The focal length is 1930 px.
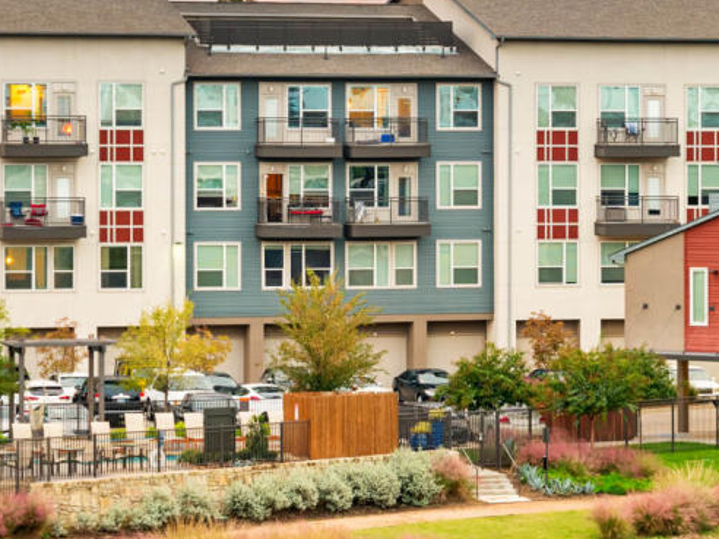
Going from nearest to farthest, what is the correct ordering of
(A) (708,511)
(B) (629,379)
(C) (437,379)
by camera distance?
(A) (708,511) < (B) (629,379) < (C) (437,379)

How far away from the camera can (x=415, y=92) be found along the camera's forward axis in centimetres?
7250

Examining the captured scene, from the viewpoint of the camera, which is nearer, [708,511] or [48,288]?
[708,511]

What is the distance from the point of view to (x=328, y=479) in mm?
44208

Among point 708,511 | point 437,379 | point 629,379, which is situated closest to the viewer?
point 708,511

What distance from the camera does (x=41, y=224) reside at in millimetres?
68108

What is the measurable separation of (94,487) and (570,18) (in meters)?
37.5

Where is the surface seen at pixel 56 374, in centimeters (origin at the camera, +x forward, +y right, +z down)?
(6411, -1009, 350)

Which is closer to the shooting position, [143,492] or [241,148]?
[143,492]

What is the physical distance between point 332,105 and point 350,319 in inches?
710

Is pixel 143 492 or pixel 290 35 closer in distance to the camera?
pixel 143 492

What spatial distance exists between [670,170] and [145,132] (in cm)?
2015

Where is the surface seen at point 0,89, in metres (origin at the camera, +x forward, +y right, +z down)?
(68.23, -12.68, -6.35)

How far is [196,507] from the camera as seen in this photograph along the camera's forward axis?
4213 cm

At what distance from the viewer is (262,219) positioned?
71053mm

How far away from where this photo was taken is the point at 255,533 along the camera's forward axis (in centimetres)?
3637

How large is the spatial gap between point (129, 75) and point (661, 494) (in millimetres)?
33886

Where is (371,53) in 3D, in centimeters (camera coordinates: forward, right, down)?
(7397, 48, -830)

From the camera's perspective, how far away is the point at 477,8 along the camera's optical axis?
2949 inches

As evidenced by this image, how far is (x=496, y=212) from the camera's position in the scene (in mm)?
72865

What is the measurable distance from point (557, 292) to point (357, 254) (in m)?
7.71

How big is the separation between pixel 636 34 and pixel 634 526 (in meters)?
36.1

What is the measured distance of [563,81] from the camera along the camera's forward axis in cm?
7302
